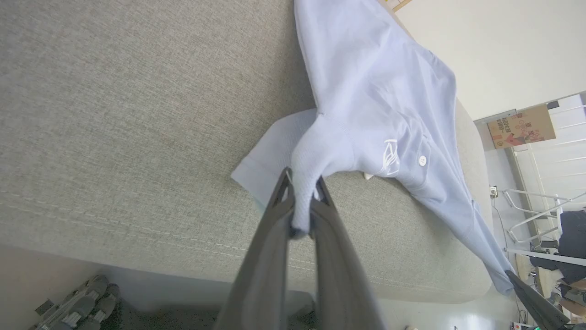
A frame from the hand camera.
### Estimate depth: the printed carton @ <521, 126>. Give it in cm. Return JSON.
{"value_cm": 221.4}

### how far away is point <438, 262> from the camera in this shot
Give it in cm. Return JSON.
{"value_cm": 35.1}

### How far is point <213, 202> from where the picture was taken (cm)? Return JSON.
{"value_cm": 16.6}

### Can you tell me whether point <382, 69> or point <480, 45> is closer to the camera? Return JSON.
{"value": "point <382, 69>"}

